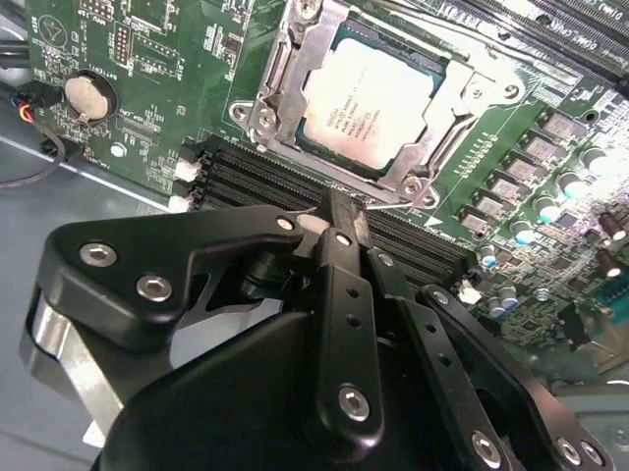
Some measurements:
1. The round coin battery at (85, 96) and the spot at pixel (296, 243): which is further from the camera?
round coin battery at (85, 96)
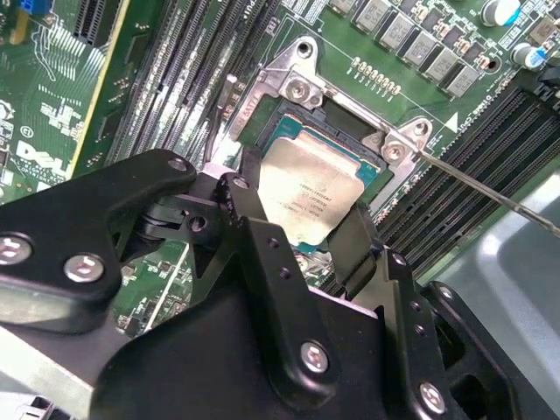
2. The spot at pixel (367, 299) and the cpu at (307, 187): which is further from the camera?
cpu at (307, 187)
